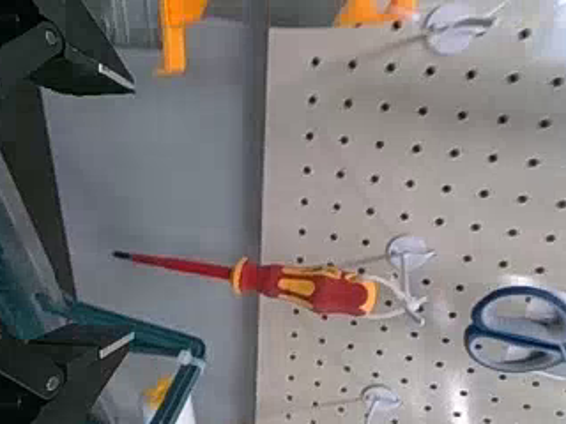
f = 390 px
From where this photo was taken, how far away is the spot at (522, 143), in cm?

Roughly 27.6 cm

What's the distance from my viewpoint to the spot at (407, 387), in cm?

Roughly 37.7 cm

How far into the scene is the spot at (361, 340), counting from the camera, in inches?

Roughly 14.7 in

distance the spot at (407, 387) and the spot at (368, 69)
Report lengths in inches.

Roughly 12.1 in

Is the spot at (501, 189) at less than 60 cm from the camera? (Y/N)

Y

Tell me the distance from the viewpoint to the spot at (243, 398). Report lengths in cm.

Roughly 48.9 cm

